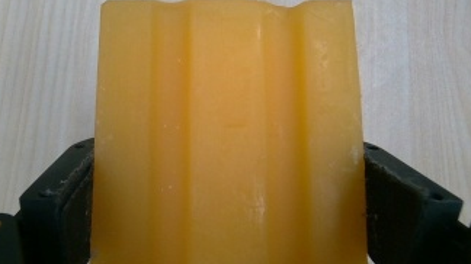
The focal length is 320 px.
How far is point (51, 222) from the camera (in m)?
0.06
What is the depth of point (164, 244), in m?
0.07
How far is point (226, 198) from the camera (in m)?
0.07
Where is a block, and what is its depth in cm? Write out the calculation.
Position in the image: (227, 108)
Endpoints: (95, 154), (362, 154)
Size in pixels = 362 - 95 = 267 px
Physical size ≈ 6.4 cm
Depth = focal length · physical size / size in pixels = 320 · 6.4 / 267 = 7.7 cm
